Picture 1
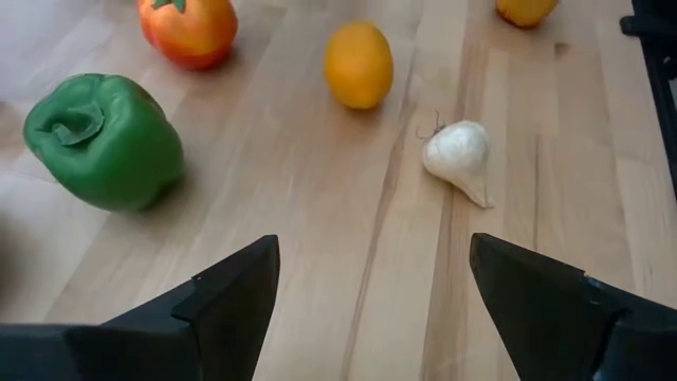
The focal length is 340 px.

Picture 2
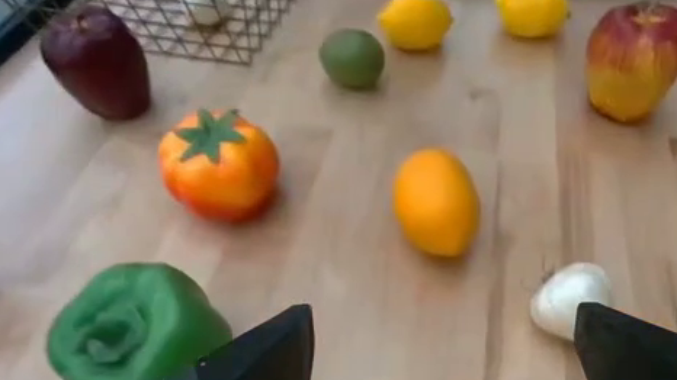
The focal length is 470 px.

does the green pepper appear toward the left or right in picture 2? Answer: Left.
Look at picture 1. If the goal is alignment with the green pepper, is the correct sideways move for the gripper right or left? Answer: Left.
